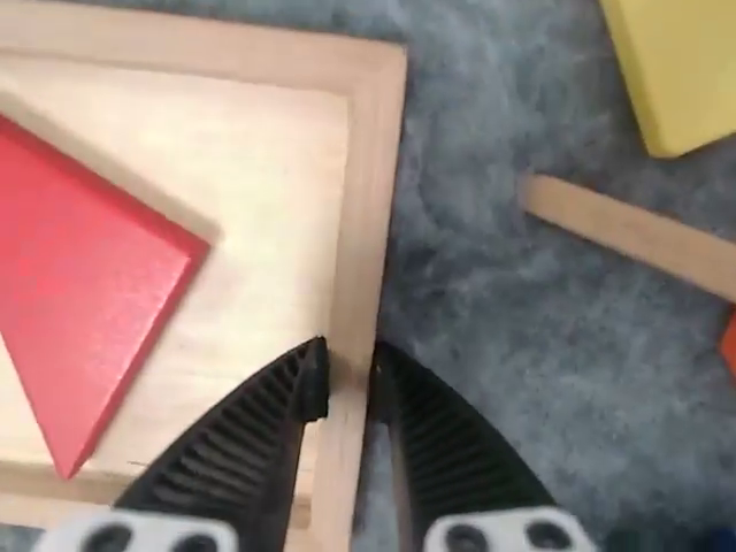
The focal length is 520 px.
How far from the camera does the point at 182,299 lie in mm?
122

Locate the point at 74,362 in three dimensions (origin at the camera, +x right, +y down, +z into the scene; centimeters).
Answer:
(-7.1, 2.0, 12.1)

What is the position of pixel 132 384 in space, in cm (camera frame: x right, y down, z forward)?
(-6.2, 2.7, 13.0)

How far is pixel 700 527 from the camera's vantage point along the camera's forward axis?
0.13 metres

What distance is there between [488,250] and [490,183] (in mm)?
15

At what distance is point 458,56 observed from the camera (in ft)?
0.35

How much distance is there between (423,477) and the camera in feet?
0.28

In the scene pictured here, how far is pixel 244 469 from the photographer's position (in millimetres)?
86

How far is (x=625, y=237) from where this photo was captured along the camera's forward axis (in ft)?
0.32

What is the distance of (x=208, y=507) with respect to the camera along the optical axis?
0.257 feet

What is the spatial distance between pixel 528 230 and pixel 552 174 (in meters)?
0.01

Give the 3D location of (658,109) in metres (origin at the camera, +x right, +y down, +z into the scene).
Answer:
(0.053, -0.032, 0.100)

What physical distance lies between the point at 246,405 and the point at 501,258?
0.06 m

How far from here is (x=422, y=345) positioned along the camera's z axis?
4.90 inches

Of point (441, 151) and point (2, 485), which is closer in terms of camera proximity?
point (441, 151)

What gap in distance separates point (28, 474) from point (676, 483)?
168mm

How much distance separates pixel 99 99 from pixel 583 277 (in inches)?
4.44

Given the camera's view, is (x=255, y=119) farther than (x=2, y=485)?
No

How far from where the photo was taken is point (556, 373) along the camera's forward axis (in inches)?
4.89

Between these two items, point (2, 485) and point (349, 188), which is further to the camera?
point (2, 485)
